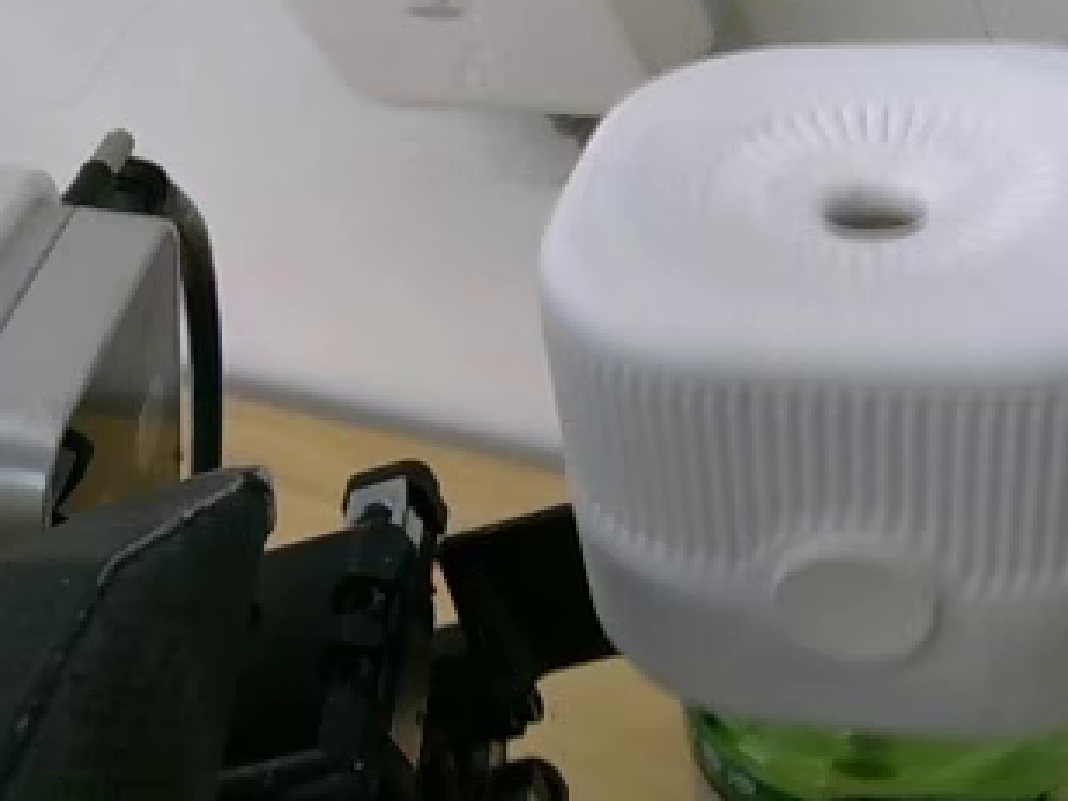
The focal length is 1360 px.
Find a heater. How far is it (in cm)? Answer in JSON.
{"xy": [889, 365], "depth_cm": 8.9}
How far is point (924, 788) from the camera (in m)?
0.116
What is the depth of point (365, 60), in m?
0.279
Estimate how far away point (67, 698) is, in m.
0.069
